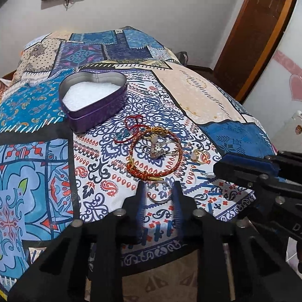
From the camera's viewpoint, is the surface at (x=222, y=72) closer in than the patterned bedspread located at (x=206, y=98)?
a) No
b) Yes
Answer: a)
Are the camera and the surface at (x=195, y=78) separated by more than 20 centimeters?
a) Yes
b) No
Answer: a)
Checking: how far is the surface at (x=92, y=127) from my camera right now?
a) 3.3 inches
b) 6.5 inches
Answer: b)
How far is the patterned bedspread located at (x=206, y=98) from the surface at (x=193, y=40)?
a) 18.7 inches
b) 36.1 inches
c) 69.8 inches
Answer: c)
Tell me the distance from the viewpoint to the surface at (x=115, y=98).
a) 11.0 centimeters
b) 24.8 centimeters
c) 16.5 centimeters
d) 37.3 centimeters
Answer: c)
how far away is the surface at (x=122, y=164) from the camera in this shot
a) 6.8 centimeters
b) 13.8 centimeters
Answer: b)
